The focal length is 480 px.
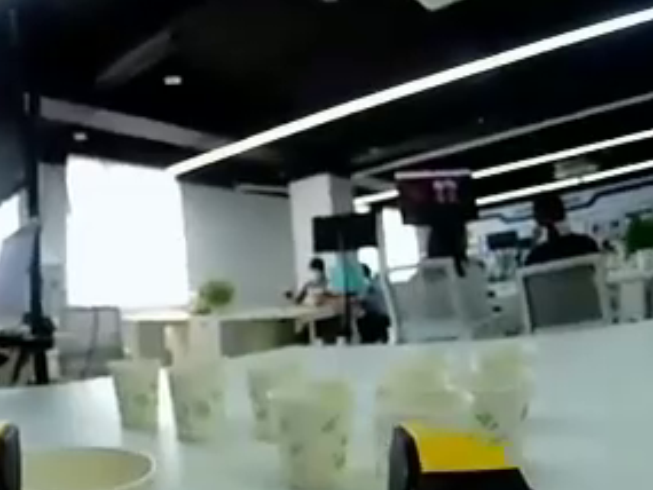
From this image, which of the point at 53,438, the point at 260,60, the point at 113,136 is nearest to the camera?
the point at 53,438

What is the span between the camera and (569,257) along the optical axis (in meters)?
2.119

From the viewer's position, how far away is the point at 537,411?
502 millimetres

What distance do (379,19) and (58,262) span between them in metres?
4.077

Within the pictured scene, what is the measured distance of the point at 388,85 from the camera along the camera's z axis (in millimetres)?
4395

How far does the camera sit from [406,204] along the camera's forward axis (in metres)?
3.157

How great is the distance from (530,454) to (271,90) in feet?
14.232

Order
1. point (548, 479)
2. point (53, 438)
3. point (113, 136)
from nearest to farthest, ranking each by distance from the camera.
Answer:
point (548, 479) < point (53, 438) < point (113, 136)

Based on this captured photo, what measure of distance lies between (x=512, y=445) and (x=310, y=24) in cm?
343.5

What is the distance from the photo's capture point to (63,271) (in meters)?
4.752

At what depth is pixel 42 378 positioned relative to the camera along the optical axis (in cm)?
98.0

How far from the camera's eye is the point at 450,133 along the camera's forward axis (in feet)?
19.362

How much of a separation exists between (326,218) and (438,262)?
88.44 inches

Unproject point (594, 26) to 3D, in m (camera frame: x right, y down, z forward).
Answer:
(2.238, -1.594, 3.131)

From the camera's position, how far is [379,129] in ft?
18.572

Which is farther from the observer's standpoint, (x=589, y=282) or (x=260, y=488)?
(x=589, y=282)

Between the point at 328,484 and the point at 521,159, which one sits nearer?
the point at 328,484

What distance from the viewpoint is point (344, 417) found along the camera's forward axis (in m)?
0.367

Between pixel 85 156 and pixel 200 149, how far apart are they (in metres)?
1.425

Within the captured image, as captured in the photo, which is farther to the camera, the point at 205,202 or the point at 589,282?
the point at 205,202

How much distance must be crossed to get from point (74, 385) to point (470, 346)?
83.6cm

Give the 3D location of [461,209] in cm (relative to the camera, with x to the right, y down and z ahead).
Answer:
(93.1, -22.5, 322.2)

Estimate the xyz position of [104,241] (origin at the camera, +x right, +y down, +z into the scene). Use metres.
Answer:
(-2.607, -0.023, 5.311)
